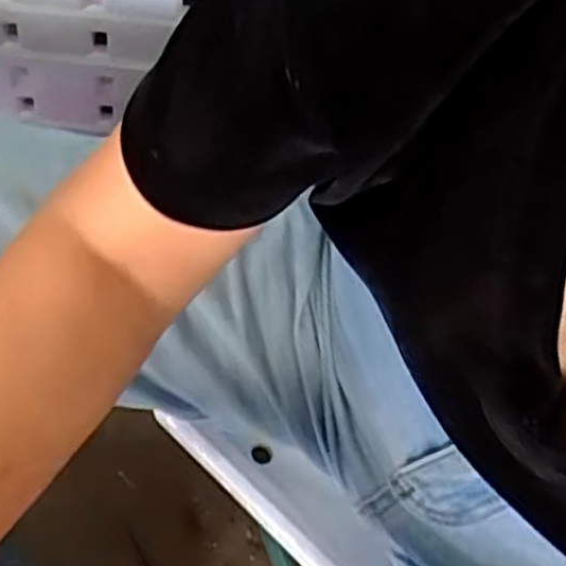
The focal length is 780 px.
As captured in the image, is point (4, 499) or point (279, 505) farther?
point (279, 505)

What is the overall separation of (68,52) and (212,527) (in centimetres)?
50.0

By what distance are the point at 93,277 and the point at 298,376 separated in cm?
20.9

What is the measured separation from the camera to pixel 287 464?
58.8 cm

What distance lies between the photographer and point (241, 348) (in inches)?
19.16

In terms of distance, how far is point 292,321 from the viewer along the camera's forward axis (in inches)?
19.54

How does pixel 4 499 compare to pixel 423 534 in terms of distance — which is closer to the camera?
pixel 4 499

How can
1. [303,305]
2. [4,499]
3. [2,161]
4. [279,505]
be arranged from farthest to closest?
1. [279,505]
2. [303,305]
3. [2,161]
4. [4,499]

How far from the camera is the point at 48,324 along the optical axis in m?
0.314

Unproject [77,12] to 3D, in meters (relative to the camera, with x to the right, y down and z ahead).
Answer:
(-0.193, -0.257, 0.702)

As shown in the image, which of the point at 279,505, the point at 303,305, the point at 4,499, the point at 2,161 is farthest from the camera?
the point at 279,505

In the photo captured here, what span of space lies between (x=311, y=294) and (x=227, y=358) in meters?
0.065

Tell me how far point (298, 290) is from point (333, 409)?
0.073 m

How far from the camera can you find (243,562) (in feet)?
2.659

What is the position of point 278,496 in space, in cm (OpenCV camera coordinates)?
(-0.7, 14.5, 57.1)

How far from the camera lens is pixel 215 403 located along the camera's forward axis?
52.2cm

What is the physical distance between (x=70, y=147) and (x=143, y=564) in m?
0.480

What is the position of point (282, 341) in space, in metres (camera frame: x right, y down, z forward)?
(-0.002, 0.035, 0.500)

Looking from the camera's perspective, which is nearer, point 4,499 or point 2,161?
point 4,499

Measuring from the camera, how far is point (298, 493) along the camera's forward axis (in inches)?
22.79

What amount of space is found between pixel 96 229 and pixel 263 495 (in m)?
0.303

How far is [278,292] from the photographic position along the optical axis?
0.489 meters

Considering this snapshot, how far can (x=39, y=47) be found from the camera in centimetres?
74.7
